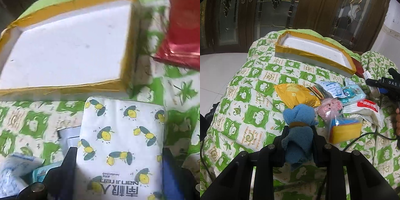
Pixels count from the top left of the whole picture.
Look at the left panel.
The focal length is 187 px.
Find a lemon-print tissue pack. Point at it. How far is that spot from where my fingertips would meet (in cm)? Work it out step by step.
Where the fingertips would meet: at (119, 154), depth: about 12.9 cm
Lemon-print tissue pack: at (121, 154), depth: about 10.5 cm
Forward = object depth - fingertip depth = 10.5 - 12.9 = -2.4 cm
Right of the fingertips: about 0.1 cm
Down from the fingertips: about -0.7 cm
Distance = sqrt(forward^2 + right^2 + down^2) = sqrt((-2.4)^2 + 0.1^2 + (-0.7)^2) = 2.5 cm
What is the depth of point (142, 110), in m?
0.120
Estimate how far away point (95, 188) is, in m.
0.096
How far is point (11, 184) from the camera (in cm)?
16.0
